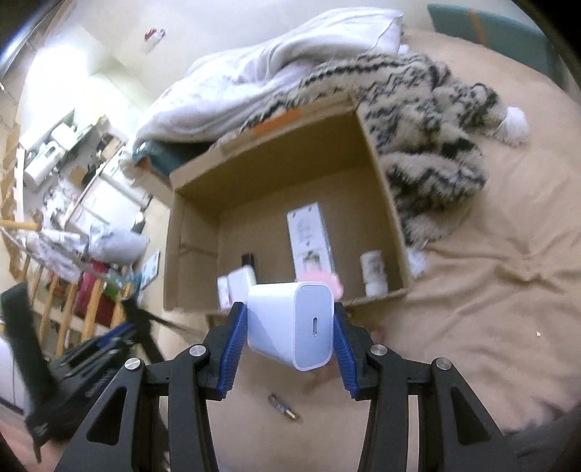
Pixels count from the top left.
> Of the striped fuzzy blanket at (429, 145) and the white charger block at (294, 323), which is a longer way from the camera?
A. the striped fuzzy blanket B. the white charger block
A
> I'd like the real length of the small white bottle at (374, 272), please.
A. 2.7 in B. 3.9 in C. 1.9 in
C
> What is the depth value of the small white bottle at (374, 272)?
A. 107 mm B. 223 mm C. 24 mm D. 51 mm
B
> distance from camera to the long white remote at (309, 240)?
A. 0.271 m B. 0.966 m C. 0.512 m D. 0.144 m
A
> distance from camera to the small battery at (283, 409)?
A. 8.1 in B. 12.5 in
A
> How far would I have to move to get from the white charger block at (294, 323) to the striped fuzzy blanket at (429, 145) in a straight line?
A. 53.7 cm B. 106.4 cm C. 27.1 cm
C
